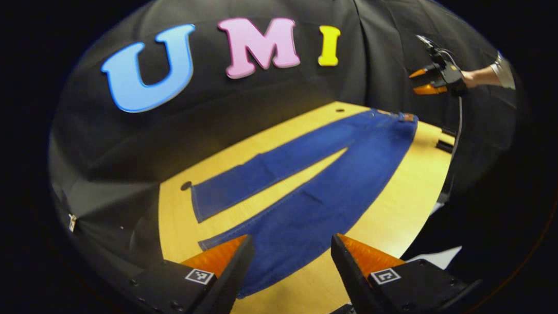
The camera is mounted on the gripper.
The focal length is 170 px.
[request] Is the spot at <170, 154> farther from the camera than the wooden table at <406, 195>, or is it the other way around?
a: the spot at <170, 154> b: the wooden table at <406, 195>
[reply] a
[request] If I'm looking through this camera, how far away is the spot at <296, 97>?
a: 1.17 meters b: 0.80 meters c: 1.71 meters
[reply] b
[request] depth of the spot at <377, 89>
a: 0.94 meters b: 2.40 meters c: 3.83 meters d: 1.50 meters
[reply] a
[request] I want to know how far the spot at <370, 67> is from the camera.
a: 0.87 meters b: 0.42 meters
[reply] a
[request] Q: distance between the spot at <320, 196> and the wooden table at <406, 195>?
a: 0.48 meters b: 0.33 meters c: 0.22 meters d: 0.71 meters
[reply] c
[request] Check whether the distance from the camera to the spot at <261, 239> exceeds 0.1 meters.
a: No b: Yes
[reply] b
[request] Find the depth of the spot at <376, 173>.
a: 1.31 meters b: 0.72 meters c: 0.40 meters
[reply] c
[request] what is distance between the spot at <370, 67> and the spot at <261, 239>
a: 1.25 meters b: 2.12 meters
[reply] a
